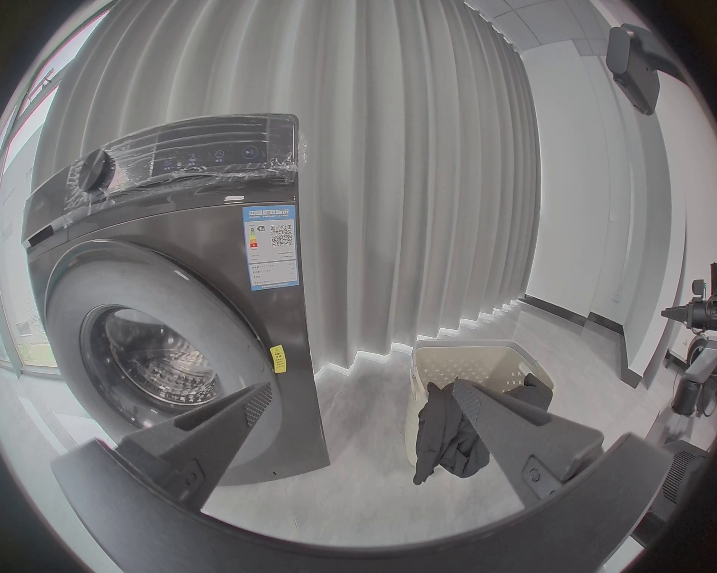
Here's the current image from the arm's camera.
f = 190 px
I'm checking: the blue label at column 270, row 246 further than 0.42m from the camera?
no

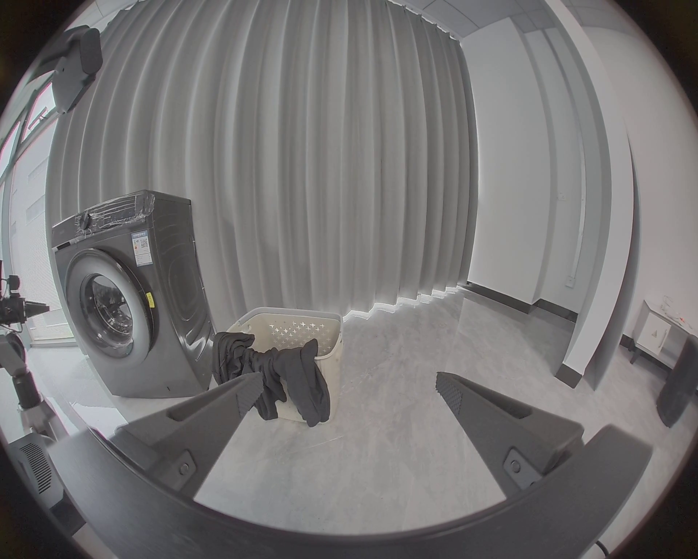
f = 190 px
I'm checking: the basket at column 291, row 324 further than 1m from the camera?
no

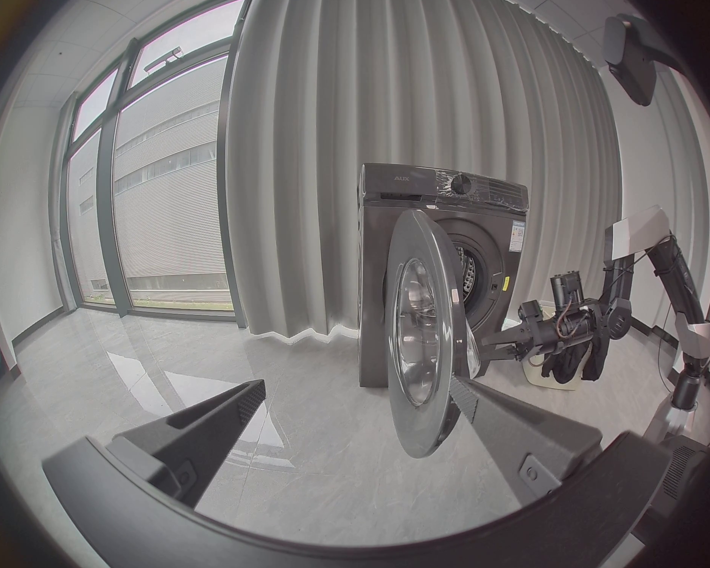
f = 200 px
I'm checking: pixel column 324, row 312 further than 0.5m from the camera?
yes

